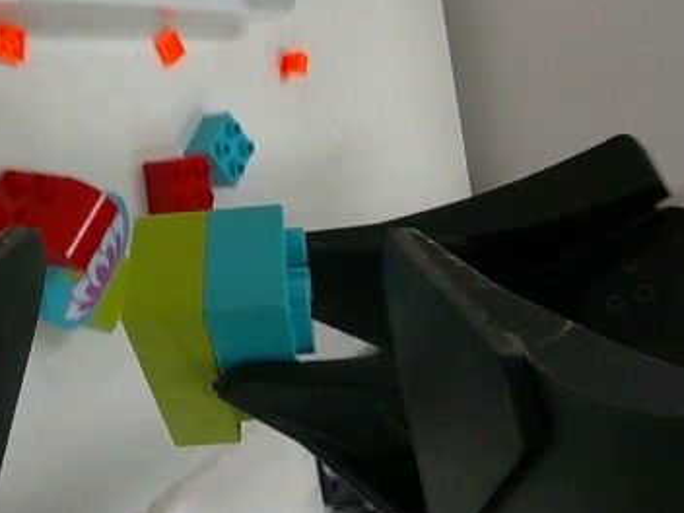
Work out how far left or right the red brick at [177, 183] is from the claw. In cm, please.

3.3 to the left

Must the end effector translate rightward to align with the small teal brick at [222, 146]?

No.

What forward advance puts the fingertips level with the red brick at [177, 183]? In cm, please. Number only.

16.3

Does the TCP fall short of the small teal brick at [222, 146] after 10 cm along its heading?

Yes.

